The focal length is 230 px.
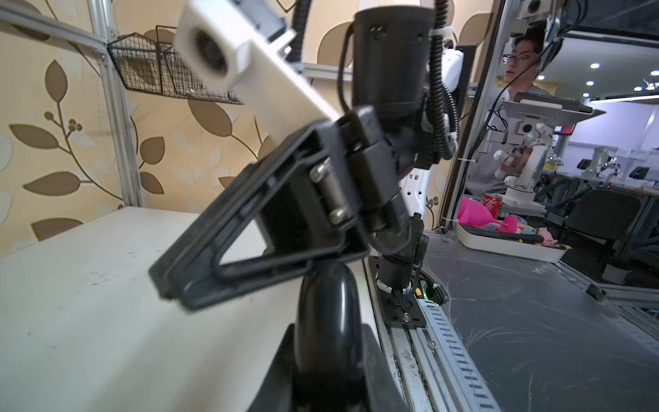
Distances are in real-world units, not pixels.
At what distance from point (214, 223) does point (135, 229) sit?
670 millimetres

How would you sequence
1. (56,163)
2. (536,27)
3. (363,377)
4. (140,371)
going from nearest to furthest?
1. (363,377)
2. (140,371)
3. (56,163)
4. (536,27)

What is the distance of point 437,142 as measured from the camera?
8.48 inches

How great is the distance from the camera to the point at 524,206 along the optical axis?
106.0 centimetres

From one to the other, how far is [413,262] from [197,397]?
1.129 ft

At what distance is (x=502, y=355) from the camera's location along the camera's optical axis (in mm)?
346

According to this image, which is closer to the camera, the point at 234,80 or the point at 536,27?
the point at 234,80

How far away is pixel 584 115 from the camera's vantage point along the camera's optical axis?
1.807 ft

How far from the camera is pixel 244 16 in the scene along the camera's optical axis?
0.366ft

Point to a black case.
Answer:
(328, 313)

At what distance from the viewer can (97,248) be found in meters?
0.489

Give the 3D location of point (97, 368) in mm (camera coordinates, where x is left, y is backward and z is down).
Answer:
(278, -275, 182)

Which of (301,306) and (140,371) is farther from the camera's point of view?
(140,371)

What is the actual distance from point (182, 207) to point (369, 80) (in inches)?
31.72

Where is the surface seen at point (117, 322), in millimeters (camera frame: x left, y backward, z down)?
(309, -334, 159)

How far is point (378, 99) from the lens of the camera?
16.8 centimetres

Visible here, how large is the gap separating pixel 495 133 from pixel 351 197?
0.760 meters

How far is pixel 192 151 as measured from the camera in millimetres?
717
